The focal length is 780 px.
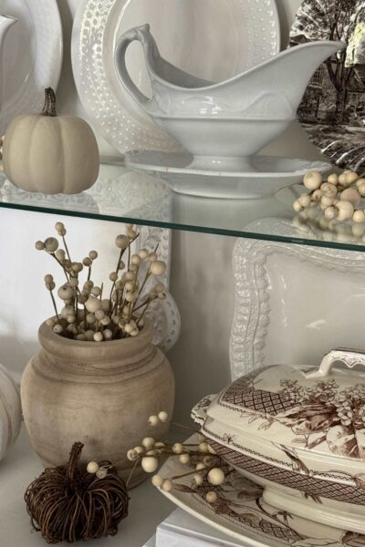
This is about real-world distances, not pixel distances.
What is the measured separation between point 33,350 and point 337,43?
1.80ft

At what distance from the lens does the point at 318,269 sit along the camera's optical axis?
2.43 ft

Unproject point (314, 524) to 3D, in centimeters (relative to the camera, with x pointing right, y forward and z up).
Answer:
(10, 59, -19)

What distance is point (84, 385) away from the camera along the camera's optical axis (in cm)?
70

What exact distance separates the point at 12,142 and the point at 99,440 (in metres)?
0.27

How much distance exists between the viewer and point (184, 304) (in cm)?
84

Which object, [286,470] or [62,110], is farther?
[62,110]

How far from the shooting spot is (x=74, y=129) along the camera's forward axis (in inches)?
25.8

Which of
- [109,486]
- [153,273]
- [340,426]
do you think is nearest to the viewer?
[340,426]

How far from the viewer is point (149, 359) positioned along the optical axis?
2.43 ft

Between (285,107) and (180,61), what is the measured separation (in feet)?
0.64

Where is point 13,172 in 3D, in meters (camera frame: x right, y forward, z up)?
(-0.14, 0.66, 0.09)

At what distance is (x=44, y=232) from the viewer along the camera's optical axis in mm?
903

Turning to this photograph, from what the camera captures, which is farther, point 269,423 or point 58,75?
point 58,75

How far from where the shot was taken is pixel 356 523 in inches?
22.7

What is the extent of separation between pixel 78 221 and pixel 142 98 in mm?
260

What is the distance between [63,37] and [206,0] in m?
0.17

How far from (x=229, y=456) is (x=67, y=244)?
0.37m

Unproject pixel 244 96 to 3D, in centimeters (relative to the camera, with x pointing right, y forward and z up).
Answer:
(5, 58, 13)

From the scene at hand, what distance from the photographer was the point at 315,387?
61 cm

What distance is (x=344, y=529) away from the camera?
584mm

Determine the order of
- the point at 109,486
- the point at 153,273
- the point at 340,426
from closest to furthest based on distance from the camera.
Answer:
the point at 340,426 < the point at 109,486 < the point at 153,273

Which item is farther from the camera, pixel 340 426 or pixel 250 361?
pixel 250 361
